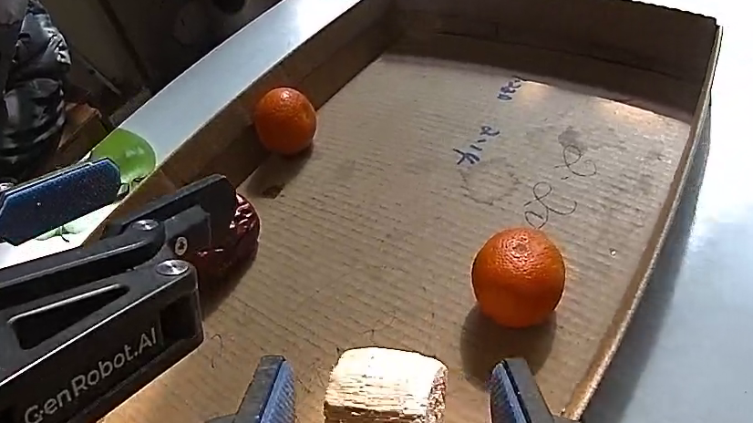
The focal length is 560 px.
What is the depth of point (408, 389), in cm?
14.8
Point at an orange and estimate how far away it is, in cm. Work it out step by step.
Pixel: (283, 119)
Opposite edges: (275, 155), (292, 87)
Size in the image = √((292 - 275)² + (155 - 87)²) = 70 px
Real size ≈ 3.5 cm
Depth = focal length × real size / size in the image = 560 × 3.5 / 70 = 28.0 cm
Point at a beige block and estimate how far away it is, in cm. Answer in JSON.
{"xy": [385, 403], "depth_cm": 14.6}
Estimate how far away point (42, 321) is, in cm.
8.6
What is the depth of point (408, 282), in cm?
20.9
